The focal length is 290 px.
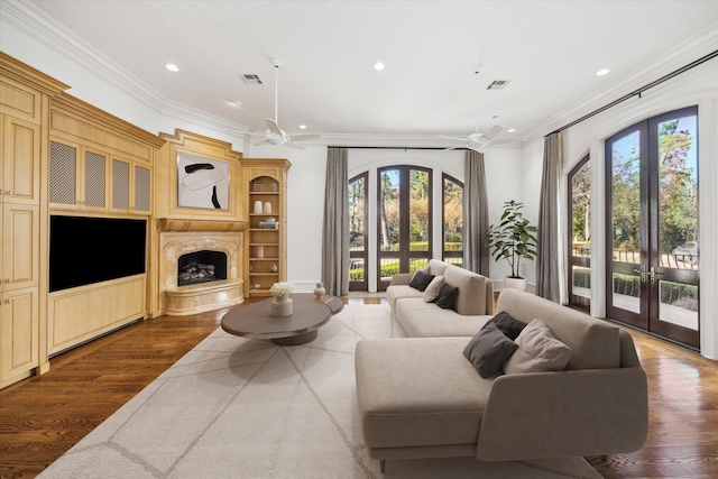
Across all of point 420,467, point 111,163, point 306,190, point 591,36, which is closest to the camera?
point 420,467

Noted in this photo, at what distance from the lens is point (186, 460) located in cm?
169

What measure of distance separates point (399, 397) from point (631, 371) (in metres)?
1.22

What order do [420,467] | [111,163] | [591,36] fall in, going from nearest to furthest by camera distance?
[420,467]
[591,36]
[111,163]

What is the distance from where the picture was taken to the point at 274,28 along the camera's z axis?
290cm

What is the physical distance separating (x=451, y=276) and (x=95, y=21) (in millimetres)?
4643

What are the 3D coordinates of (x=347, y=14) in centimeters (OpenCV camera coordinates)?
(-11, -209, 268)

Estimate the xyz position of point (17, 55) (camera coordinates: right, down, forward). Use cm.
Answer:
(-318, -171, 269)

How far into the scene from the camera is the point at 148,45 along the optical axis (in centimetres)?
318

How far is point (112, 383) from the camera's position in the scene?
2.58 metres

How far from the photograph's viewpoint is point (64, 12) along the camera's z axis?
8.91 feet

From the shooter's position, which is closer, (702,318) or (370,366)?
(370,366)

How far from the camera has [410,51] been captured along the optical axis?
3242 mm

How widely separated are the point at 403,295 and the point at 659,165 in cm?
365

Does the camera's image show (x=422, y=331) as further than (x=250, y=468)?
Yes

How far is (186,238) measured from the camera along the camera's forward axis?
16.3 ft

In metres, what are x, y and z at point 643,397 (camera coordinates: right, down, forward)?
(1.51, 0.84, 1.53)

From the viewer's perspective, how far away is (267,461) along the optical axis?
169 cm

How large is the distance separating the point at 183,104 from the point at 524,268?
7.22 meters

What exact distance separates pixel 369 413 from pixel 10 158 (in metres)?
3.57

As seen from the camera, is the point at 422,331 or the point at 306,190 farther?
the point at 306,190

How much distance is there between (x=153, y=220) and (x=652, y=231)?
6985 millimetres

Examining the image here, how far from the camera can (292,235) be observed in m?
6.19
